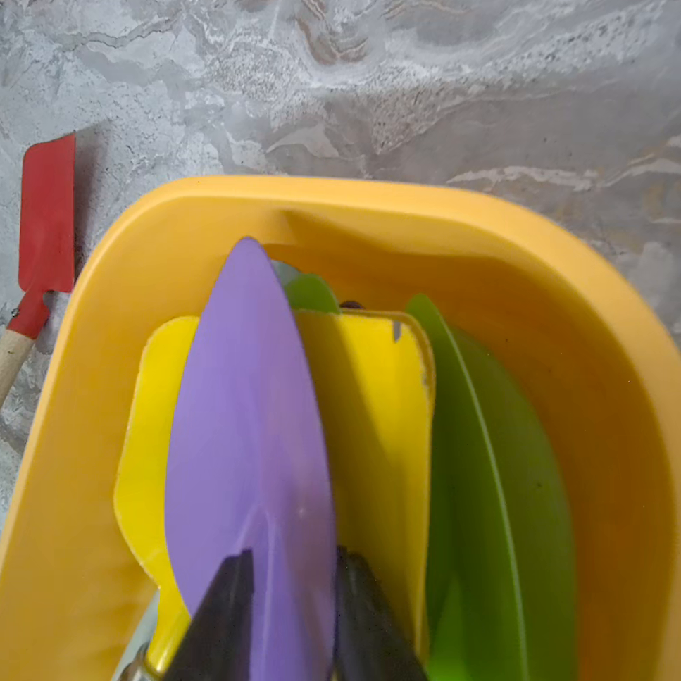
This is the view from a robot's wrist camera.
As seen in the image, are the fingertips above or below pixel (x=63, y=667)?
above

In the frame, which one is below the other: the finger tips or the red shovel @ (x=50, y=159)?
the finger tips

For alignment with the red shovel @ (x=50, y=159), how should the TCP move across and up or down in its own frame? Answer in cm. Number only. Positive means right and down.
-15.6, -3.5

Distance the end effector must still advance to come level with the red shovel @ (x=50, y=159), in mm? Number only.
238

